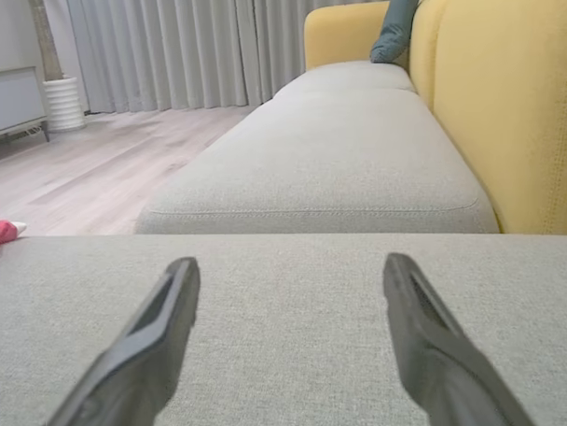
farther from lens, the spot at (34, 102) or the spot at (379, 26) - the spot at (34, 102)
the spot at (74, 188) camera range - 207 centimetres
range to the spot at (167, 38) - 389 centimetres
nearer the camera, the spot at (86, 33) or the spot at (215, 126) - the spot at (215, 126)
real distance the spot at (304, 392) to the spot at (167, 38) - 407 centimetres
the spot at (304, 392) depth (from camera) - 26 centimetres
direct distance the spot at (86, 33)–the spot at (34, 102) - 123 centimetres
